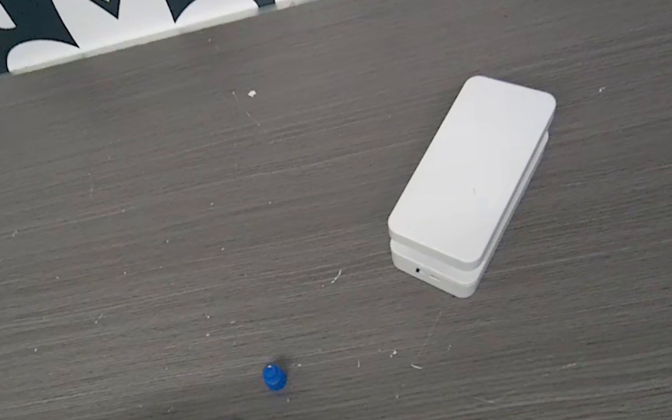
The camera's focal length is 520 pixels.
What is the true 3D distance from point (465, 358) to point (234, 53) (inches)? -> Close to 15.3in.
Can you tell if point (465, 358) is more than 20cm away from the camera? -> yes
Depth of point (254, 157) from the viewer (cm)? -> About 49.3cm from the camera.
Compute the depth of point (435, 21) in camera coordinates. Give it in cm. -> Roughly 55.0cm.
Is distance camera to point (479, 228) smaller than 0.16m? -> no
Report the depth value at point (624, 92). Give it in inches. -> Roughly 18.2in.
